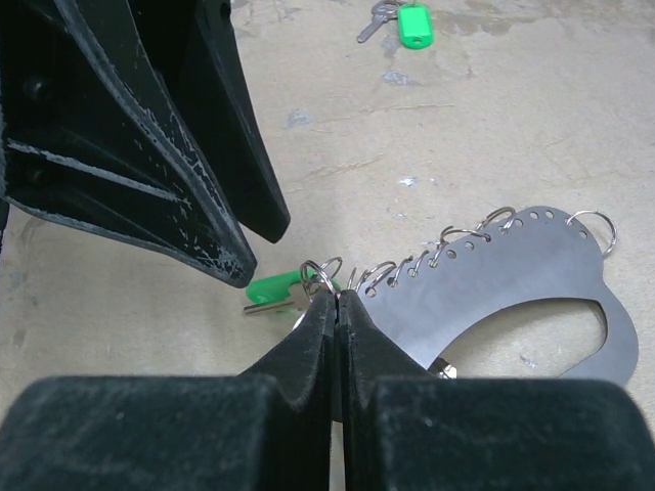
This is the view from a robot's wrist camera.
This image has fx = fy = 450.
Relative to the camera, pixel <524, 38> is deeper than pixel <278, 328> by 8.7 centimeters.
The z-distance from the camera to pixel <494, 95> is 26.2 centimeters.
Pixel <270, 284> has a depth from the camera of 21.0 centimeters.
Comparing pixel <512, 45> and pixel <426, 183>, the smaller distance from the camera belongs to pixel <426, 183>.
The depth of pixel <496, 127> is 24.7 centimeters.
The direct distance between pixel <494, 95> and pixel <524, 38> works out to 6.1 centimeters.
